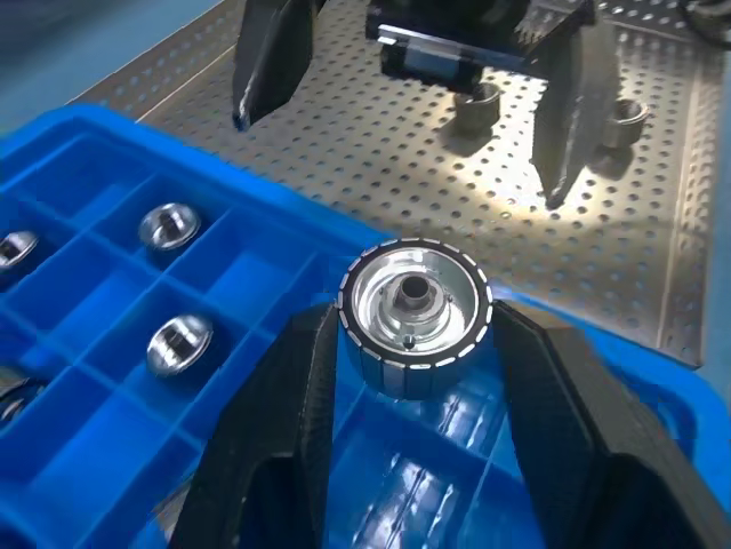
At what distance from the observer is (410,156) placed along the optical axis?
33.3 centimetres

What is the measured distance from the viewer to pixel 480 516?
180 millimetres

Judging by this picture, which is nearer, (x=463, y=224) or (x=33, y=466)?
(x=33, y=466)

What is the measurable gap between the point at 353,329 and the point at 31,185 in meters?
0.254

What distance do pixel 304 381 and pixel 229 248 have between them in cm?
19.1

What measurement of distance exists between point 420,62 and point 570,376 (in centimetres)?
13.3

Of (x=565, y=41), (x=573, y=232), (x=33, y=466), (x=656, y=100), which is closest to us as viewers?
(x=565, y=41)

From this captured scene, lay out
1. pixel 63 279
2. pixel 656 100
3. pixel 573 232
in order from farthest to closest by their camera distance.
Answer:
pixel 656 100 > pixel 573 232 > pixel 63 279

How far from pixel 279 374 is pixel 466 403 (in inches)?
5.98

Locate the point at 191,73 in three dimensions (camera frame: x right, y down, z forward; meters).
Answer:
(-0.158, -0.187, 0.398)

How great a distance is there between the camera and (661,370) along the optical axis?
0.556 feet

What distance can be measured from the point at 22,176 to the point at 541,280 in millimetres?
311

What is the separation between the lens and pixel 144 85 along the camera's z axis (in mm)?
370

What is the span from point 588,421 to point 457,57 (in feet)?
0.440

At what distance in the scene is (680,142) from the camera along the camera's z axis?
335mm

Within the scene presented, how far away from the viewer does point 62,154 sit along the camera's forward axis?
26.7cm

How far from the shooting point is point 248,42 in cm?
12.2

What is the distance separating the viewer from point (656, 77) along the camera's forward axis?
386 mm

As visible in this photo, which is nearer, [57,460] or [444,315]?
[444,315]

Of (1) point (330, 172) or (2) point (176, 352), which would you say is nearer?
(2) point (176, 352)

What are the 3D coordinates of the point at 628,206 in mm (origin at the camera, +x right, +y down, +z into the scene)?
(178, -50, 298)

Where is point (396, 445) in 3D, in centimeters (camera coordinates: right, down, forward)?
(1.4, 7.3, 19.6)

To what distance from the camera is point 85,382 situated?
0.643 feet
